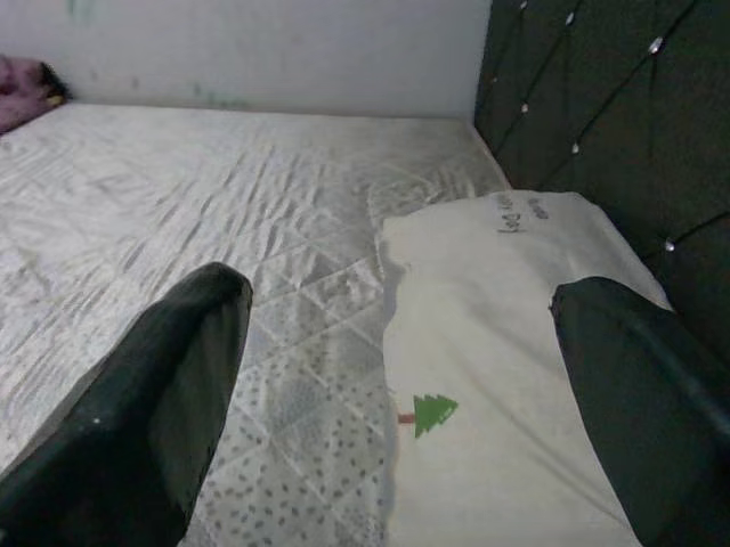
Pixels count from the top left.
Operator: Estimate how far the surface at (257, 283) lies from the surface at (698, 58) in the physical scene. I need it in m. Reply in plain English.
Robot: I'd say 0.614 meters.
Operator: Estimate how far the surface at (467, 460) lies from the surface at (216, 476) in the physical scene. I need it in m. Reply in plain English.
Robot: I'd say 0.252 meters.
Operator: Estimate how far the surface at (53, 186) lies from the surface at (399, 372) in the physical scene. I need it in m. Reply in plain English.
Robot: I'd say 0.877 meters.
